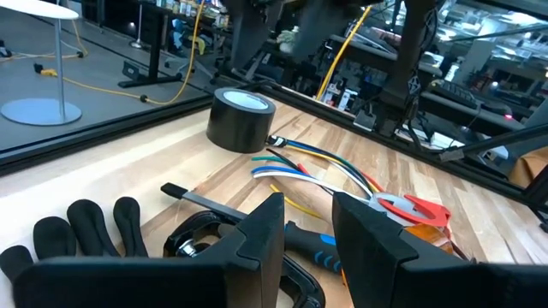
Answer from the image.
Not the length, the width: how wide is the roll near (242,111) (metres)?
0.098 m
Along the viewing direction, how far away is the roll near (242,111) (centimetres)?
42.2 cm
